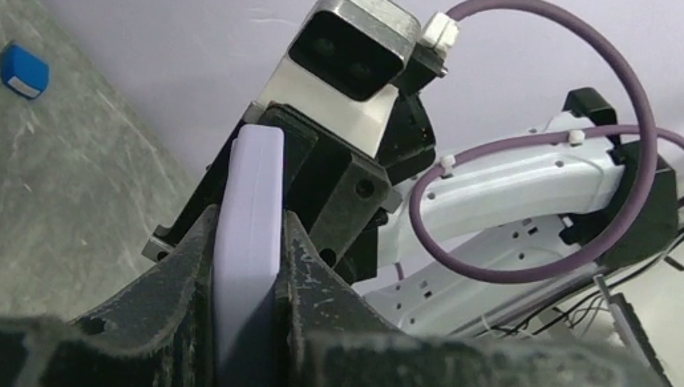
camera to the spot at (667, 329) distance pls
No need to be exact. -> approx. 117 centimetres
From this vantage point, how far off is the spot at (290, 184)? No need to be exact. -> approx. 23 centimetres
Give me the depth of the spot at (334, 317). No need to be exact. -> approx. 8 centimetres
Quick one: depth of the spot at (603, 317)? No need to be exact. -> approx. 93 centimetres
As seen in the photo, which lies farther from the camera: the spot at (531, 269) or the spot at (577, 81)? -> the spot at (577, 81)
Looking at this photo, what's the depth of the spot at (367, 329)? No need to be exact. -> approx. 8 centimetres
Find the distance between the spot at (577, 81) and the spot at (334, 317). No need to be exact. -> approx. 80 centimetres
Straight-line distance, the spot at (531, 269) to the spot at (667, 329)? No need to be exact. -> approx. 85 centimetres
